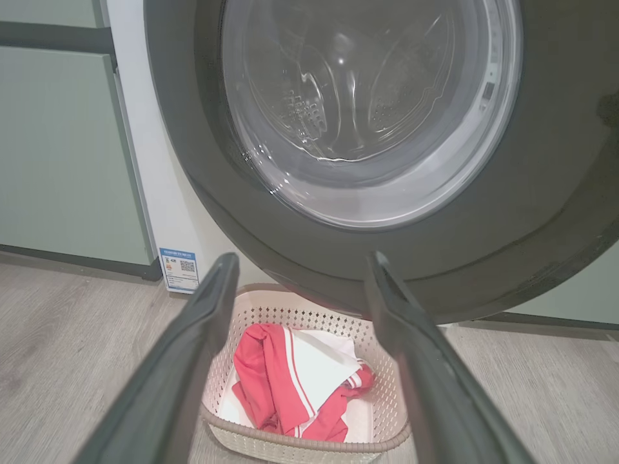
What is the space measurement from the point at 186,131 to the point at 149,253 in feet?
1.035

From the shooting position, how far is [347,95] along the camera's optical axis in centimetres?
44.8

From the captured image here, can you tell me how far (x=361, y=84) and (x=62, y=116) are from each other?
0.456m

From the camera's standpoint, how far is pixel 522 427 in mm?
545

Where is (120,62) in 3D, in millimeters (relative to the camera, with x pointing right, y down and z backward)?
(-252, -227, -421)

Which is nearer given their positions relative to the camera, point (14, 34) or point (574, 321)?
point (14, 34)

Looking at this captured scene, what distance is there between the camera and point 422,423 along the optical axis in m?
0.059

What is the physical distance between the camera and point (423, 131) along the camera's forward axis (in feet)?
1.499

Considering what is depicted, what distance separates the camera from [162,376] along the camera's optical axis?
62 mm

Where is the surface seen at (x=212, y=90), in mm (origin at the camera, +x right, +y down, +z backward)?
(-124, -181, -408)

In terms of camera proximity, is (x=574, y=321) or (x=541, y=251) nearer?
(x=541, y=251)

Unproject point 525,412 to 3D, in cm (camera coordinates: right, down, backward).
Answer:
(41.3, 34.6, -57.0)

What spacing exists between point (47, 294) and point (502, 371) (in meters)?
1.006

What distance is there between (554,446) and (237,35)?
835 mm

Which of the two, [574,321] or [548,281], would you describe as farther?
[574,321]

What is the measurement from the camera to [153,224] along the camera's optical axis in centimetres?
57.4

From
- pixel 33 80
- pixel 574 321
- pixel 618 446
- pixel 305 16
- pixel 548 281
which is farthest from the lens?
pixel 574 321

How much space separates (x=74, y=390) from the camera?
521 mm

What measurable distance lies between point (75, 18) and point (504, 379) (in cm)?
94.8

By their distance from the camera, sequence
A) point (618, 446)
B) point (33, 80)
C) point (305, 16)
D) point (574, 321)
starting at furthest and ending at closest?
point (574, 321)
point (618, 446)
point (33, 80)
point (305, 16)

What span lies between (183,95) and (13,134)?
0.341m

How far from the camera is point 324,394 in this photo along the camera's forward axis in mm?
466

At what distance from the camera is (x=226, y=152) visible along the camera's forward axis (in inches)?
17.46
